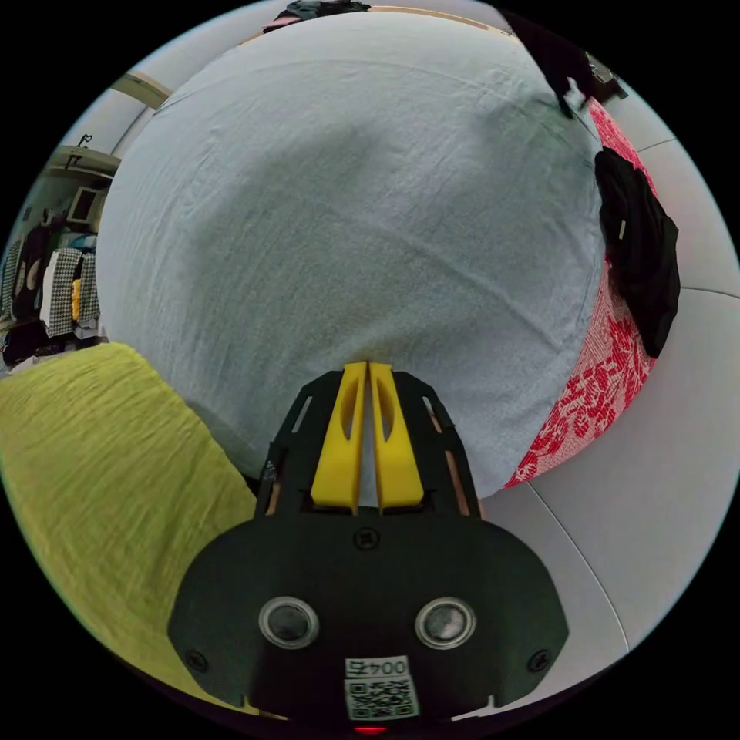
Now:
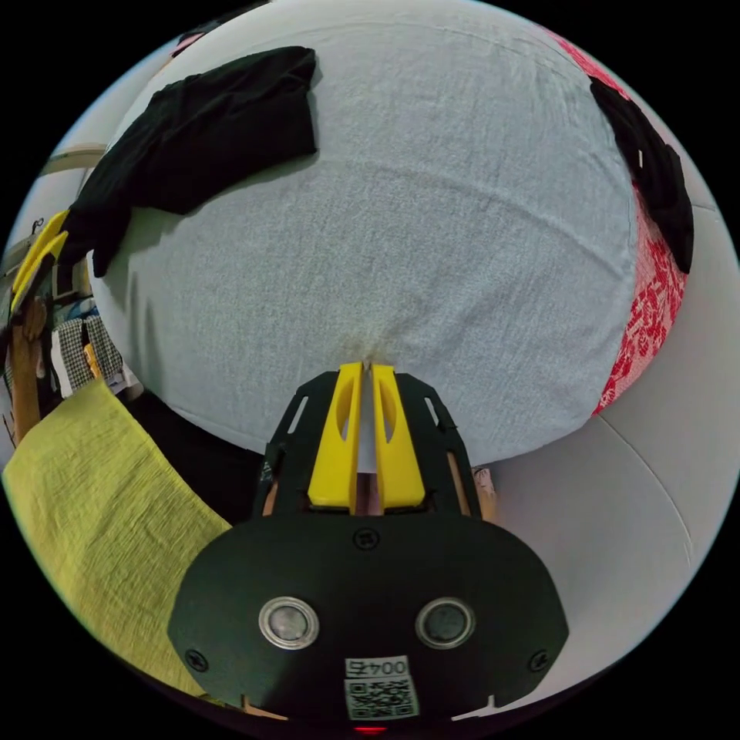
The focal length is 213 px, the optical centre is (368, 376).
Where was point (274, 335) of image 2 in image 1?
[210, 330]
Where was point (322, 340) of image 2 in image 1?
[243, 345]
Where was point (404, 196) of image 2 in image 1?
[338, 238]
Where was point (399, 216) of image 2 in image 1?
[328, 256]
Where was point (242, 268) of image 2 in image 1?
[204, 267]
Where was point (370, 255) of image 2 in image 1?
[295, 284]
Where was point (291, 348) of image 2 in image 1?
[219, 346]
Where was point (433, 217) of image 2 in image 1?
[356, 262]
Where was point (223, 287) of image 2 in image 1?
[187, 278]
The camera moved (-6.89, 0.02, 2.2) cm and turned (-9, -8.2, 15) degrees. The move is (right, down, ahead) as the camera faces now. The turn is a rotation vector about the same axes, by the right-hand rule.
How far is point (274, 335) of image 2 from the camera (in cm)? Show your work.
Match in image 1: (210, 330)
Lens distortion: too large to triangulate
Depth by eye ≈ 19.6 cm
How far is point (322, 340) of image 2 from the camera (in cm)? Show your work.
Match in image 1: (243, 345)
Lens distortion: too large to triangulate
Depth by eye ≈ 19.3 cm
